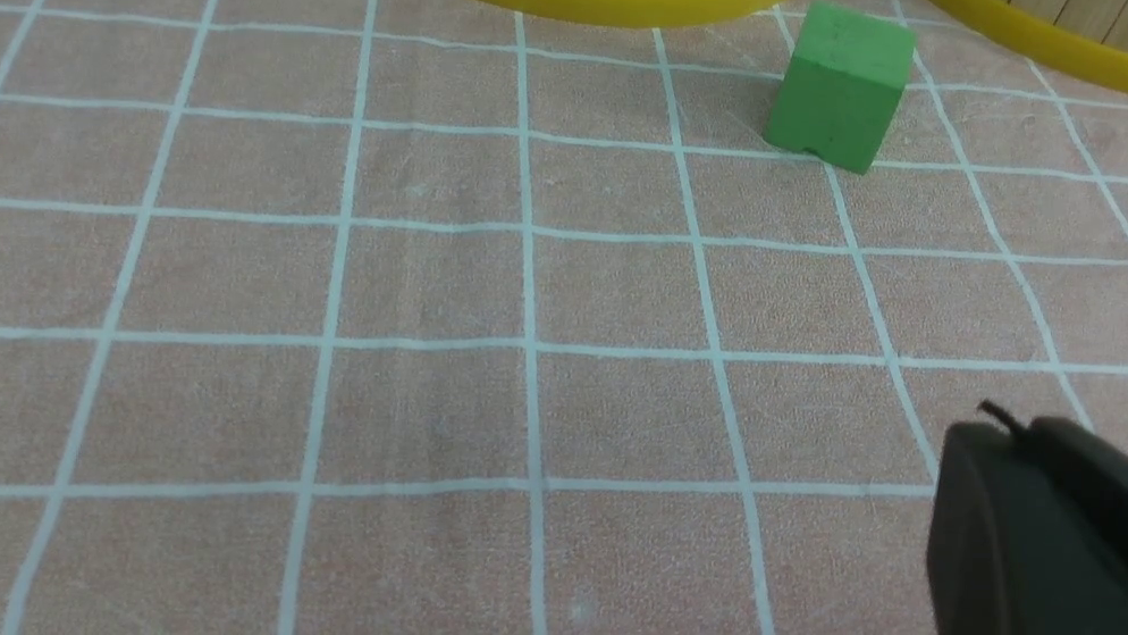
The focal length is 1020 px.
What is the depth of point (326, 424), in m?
0.224
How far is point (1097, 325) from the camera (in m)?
0.293
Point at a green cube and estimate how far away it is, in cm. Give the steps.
Pixel: (849, 70)
Edges: (817, 156), (867, 17)
Size in pixels = √((867 − 817)² + (156 − 17)²) = 148 px
Physical size ≈ 4.5 cm
Depth = focal length × physical size ÷ size in pixels = 1020 × 4.5 ÷ 148 = 31.0 cm
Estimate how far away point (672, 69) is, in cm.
34.1
